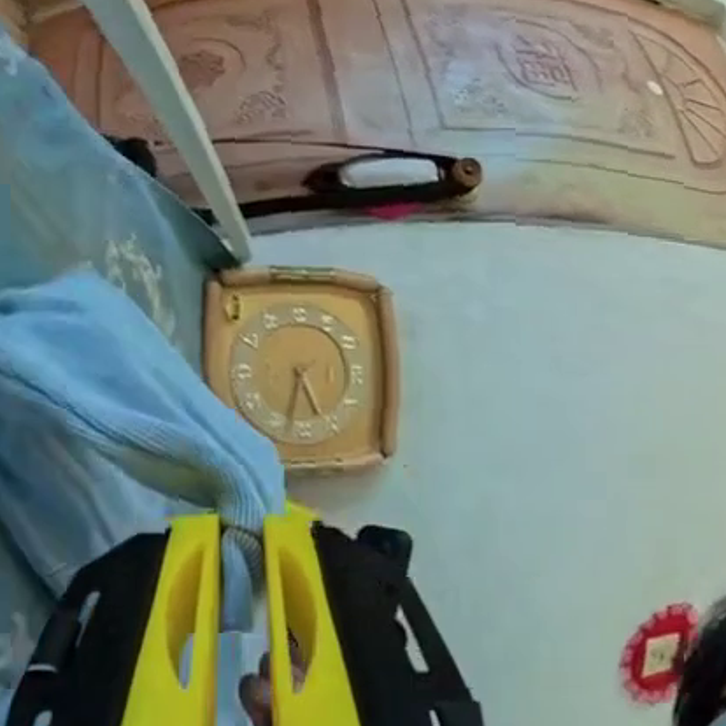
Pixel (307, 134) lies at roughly 103.0 cm from the camera.
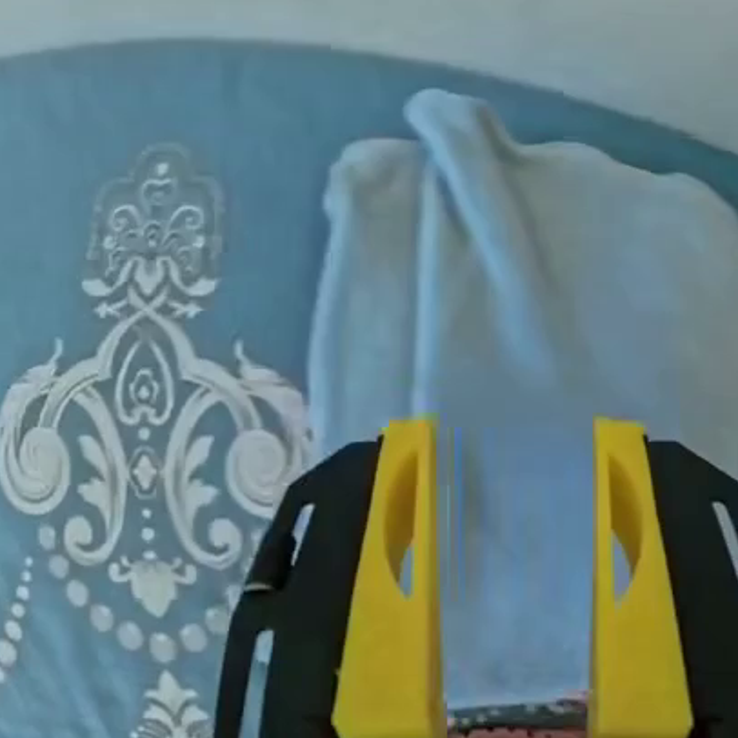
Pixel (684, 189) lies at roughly 34.8 cm from the camera.
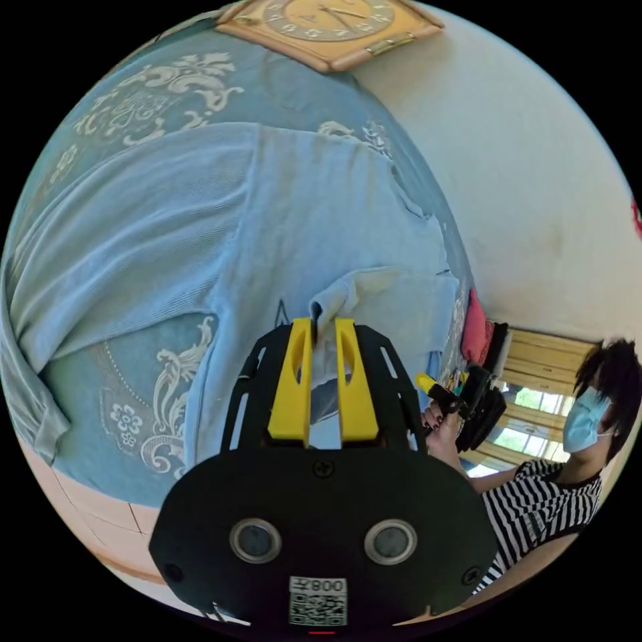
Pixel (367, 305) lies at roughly 29.1 cm from the camera.
